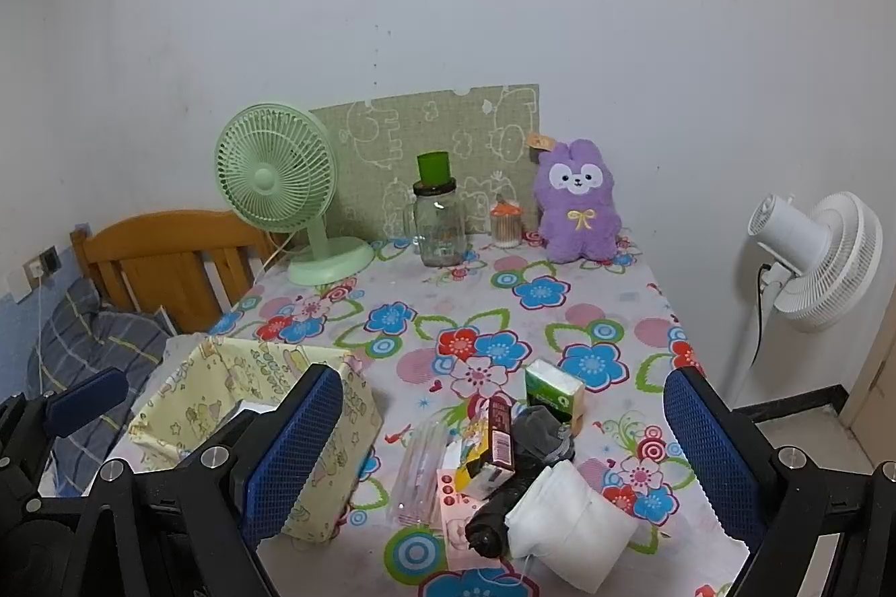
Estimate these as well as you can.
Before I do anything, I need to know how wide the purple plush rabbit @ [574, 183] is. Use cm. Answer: The real width of the purple plush rabbit @ [574, 183] is roughly 12.2 cm.
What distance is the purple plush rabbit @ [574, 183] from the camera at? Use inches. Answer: In this image, the depth of the purple plush rabbit @ [574, 183] is roughly 26.4 in.
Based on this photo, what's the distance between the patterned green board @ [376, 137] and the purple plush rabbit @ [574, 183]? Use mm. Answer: The segment joining the patterned green board @ [376, 137] and the purple plush rabbit @ [574, 183] has a length of 382 mm.
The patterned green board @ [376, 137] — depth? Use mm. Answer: The patterned green board @ [376, 137] is at a depth of 747 mm.
